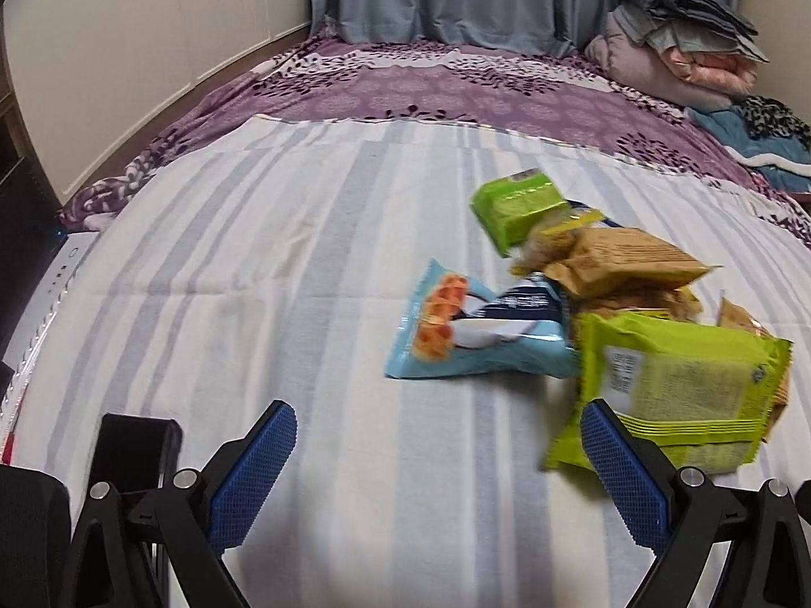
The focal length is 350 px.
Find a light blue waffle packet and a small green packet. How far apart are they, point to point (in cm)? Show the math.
Light blue waffle packet: at (456, 326), depth ≈ 18.4 cm
Small green packet: at (511, 204), depth ≈ 26.3 cm
Gap in the image plane ≈ 10.1 cm
Depth gap = 26.3 - 18.4 = 7.9 cm
Straight-line distance = √(gap in the image plane² + depth gap²) = √(10.1² + 7.9²) = 12.8 cm
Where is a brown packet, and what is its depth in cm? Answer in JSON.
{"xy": [733, 316], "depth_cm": 19.2}
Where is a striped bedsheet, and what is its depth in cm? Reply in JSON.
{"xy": [411, 539], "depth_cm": 14.2}
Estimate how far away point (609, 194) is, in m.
0.35
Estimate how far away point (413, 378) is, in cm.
19.9
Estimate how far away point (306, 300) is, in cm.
23.0
